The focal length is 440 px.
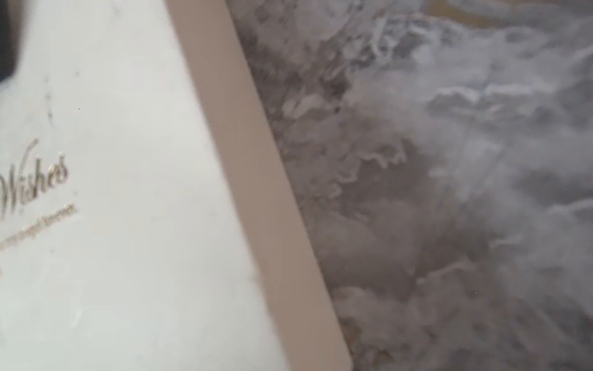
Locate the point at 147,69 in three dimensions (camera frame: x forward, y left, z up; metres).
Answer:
(0.066, 0.023, 0.017)

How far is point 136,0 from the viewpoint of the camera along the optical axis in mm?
66

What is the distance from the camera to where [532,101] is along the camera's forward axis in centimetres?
8.5

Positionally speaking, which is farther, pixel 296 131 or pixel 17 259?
pixel 296 131

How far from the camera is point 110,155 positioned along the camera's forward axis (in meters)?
0.067

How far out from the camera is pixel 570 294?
83 millimetres

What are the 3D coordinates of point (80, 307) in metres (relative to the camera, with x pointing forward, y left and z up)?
(0.066, 0.036, -0.019)

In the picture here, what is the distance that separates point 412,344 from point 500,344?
1.3 centimetres

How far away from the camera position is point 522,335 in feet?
0.276

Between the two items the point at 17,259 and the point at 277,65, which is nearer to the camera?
the point at 17,259

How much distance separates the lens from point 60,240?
68 millimetres

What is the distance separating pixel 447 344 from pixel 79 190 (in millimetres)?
70

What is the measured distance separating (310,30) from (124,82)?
40mm

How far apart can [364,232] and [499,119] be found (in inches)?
1.07

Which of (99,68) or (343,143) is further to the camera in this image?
(343,143)

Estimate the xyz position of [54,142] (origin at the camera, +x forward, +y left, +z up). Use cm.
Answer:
(6.9, 4.2, 0.7)

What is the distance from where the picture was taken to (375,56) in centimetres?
8.9

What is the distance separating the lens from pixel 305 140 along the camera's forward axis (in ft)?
0.301

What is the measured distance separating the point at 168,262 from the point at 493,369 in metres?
0.059

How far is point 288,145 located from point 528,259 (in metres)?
0.044

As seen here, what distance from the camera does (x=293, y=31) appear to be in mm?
92
